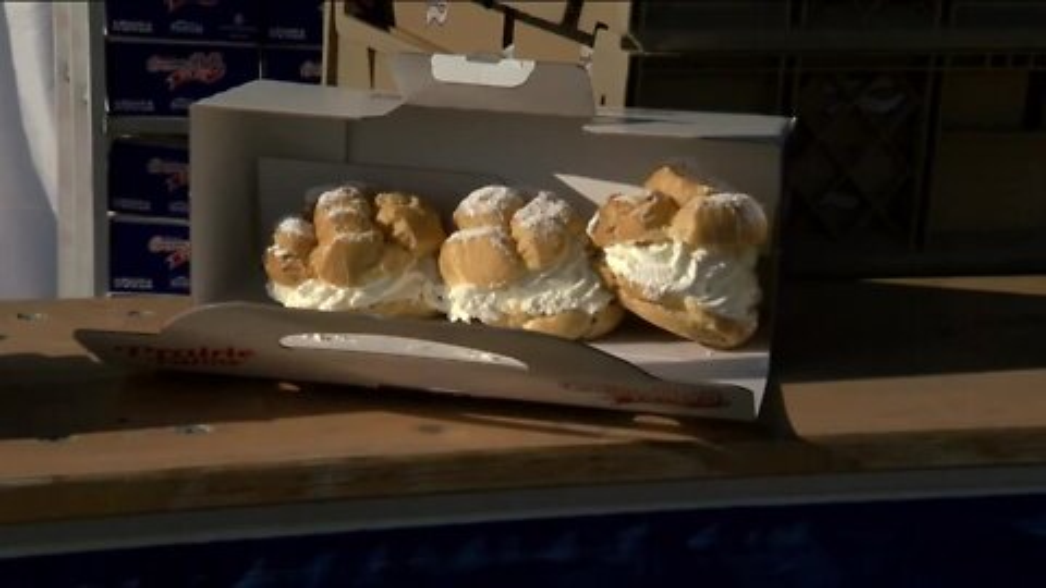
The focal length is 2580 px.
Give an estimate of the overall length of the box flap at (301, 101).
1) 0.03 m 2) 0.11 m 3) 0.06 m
2

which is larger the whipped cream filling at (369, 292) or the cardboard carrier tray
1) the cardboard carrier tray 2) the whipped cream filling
1

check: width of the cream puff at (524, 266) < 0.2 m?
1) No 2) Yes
2

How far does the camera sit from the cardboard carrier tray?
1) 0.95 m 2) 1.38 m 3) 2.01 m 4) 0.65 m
2

